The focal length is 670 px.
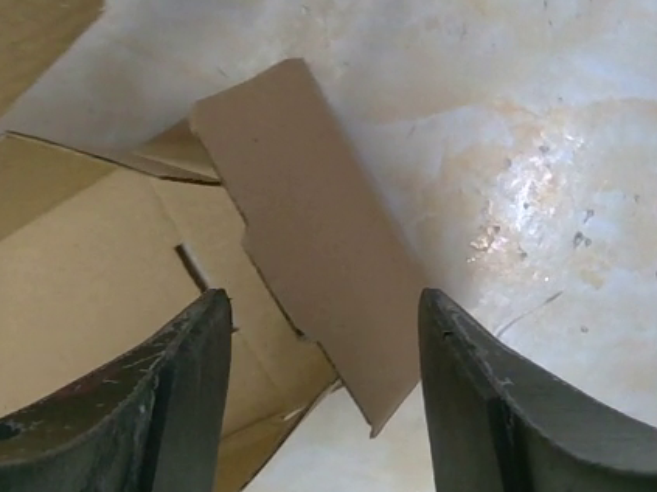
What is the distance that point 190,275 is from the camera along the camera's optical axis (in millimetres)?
199

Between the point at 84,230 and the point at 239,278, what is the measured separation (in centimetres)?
4.8

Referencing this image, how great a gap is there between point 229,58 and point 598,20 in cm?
9.8

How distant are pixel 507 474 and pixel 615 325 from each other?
0.428 feet

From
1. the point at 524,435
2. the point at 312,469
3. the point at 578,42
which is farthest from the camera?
the point at 312,469

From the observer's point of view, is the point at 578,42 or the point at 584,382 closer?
the point at 578,42

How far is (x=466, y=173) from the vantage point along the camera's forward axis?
0.597 ft

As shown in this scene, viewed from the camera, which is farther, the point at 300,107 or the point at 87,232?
the point at 87,232

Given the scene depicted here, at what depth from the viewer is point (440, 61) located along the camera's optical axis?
0.175 meters

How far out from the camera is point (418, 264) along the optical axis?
0.190 m

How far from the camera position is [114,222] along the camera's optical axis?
197 millimetres

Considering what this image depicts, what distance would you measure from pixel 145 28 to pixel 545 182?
117 mm

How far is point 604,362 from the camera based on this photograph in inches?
7.59

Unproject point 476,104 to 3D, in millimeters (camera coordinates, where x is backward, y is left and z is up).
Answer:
(-177, -39, 38)

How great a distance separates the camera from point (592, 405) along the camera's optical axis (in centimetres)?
8.7

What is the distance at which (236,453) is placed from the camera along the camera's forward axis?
0.204 m

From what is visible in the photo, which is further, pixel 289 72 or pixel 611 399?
pixel 611 399

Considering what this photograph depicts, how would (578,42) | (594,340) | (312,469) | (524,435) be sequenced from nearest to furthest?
(524,435) → (578,42) → (594,340) → (312,469)

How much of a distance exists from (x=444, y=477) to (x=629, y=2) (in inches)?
5.00

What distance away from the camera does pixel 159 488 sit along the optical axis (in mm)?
87

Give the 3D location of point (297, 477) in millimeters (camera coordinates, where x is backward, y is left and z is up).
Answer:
(-214, 10, -72)

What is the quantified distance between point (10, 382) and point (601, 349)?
0.592ft

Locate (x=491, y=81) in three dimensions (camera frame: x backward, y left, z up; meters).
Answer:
(-0.175, -0.043, 0.044)
